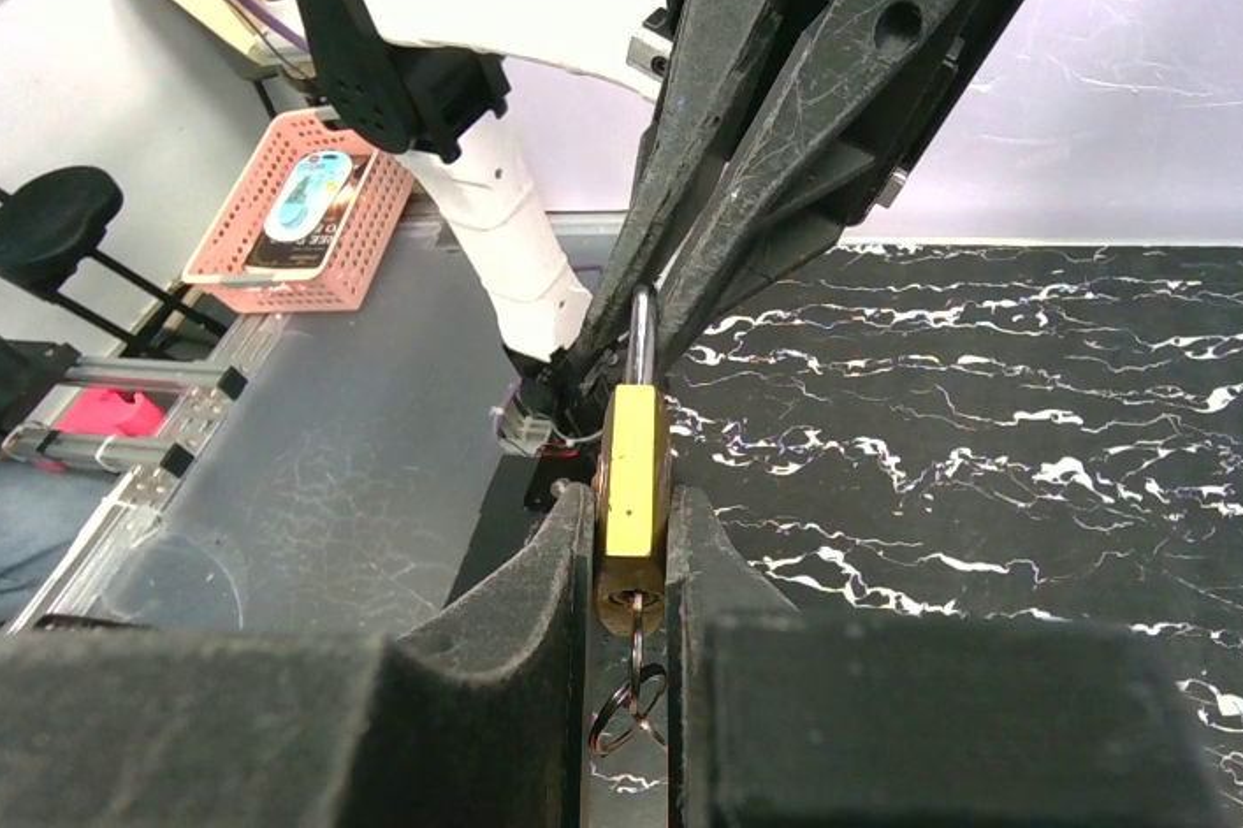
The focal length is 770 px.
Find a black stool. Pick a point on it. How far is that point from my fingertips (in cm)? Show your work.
Where the fingertips would meet: pixel (639, 504), depth ≈ 14.9 cm
Black stool: pixel (39, 238), depth ≈ 158.2 cm
Ahead = object depth - fingertip depth = 158.2 - 14.9 = 143.3 cm
Right of the fingertips ≈ -133.7 cm
Down from the fingertips ≈ -38.6 cm
Straight-line distance = √(ahead² + right² + down²) = √(143.3² + (-133.7)² + (-38.6)²) = 199.8 cm
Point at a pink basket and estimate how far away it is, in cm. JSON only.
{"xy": [257, 292], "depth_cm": 90.8}
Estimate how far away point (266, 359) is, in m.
0.910
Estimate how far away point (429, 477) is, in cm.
74.2
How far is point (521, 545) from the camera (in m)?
0.668
